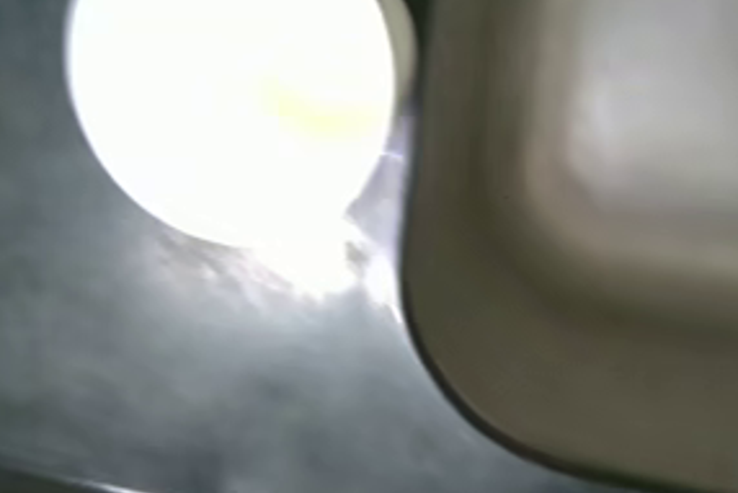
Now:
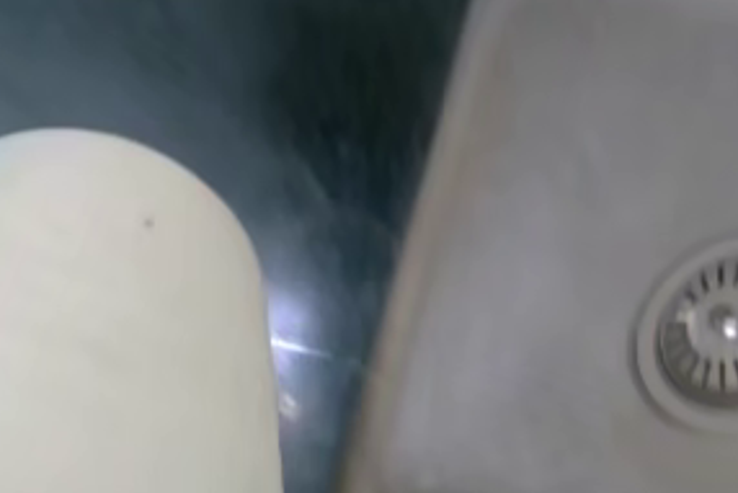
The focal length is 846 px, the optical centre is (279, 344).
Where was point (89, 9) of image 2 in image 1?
out of view
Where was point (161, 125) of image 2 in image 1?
out of view
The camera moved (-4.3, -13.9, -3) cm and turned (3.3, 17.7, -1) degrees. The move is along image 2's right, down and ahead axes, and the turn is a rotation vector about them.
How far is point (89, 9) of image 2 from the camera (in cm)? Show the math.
Same point in image 1: out of view, so can't triangulate
Estimated depth: about 22.7 cm
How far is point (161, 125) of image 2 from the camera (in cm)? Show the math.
Same point in image 1: out of view, so can't triangulate
Estimated depth: about 23.8 cm
